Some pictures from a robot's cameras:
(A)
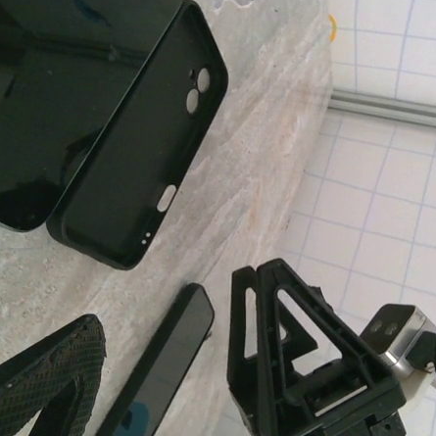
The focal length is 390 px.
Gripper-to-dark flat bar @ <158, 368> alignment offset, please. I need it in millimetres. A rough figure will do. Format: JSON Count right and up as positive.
{"right_mm": -82, "up_mm": -169}
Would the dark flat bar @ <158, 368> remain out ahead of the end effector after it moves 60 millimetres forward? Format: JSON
{"value": true}
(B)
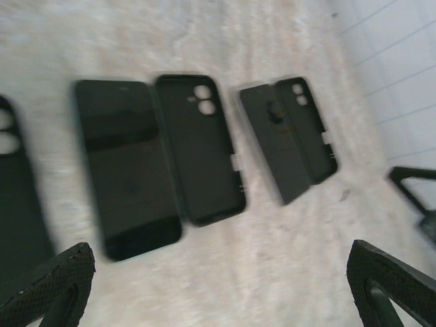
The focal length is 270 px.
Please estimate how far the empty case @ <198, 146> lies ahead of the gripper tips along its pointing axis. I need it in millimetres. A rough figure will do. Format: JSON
{"value_mm": 176}
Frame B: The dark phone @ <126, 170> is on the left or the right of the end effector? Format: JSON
{"value": "left"}
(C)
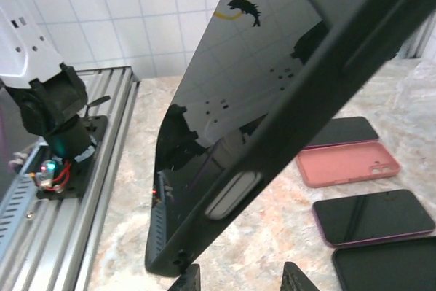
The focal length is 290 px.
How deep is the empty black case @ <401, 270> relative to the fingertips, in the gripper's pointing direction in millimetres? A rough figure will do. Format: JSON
{"value_mm": 177}
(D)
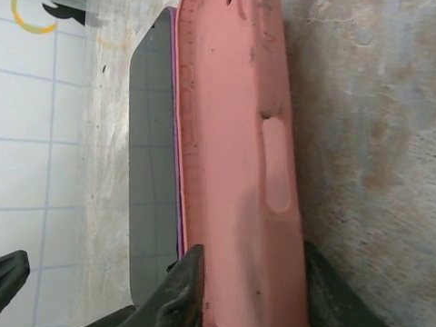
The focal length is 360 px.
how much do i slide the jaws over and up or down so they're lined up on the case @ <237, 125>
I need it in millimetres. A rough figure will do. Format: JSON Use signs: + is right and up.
{"right_mm": -5, "up_mm": 25}
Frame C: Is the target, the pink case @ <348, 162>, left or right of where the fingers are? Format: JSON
{"value": "right"}
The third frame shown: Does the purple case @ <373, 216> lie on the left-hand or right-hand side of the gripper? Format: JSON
{"value": "right"}
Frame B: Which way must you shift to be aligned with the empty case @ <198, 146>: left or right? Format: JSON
{"value": "left"}
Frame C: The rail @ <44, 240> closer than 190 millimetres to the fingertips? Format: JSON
{"value": false}
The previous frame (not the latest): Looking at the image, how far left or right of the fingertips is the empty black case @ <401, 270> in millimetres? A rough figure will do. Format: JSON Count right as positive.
{"right_mm": 187}
